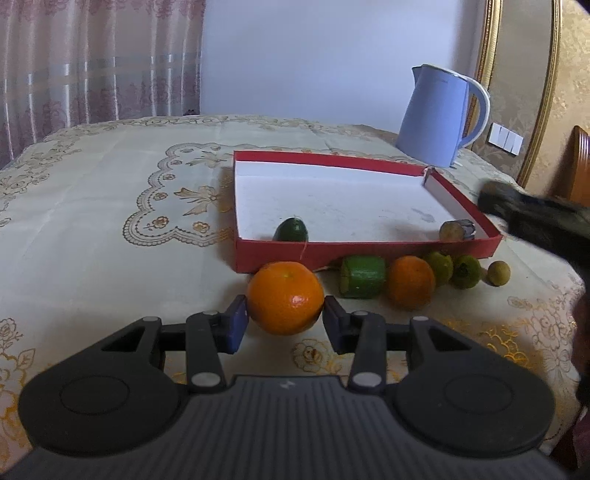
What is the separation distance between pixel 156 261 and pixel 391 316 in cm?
19.5

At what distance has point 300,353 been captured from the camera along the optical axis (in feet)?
0.538

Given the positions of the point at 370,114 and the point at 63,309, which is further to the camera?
the point at 370,114

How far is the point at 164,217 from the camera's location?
262 millimetres

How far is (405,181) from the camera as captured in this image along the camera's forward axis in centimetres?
40.4

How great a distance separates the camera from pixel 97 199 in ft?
0.894

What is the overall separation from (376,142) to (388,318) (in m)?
0.511

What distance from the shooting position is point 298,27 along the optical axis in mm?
931

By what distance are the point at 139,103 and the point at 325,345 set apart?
1.093 metres

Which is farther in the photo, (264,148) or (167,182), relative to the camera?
(264,148)

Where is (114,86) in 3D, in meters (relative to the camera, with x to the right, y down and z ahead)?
(-0.595, -0.508, 0.705)

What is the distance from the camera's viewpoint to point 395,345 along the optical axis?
9.4cm

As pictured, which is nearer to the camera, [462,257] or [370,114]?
[462,257]

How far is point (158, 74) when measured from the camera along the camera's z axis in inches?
37.13

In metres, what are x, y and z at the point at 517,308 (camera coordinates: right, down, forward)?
(0.247, 0.080, 0.209)

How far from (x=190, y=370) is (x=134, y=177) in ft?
1.102

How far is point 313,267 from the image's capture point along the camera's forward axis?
0.711 feet

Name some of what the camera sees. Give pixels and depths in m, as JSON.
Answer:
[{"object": "red tray", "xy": [369, 248], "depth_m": 0.215}, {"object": "table", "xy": [92, 222], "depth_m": 0.238}, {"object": "large orange", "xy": [285, 296], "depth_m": 0.131}]
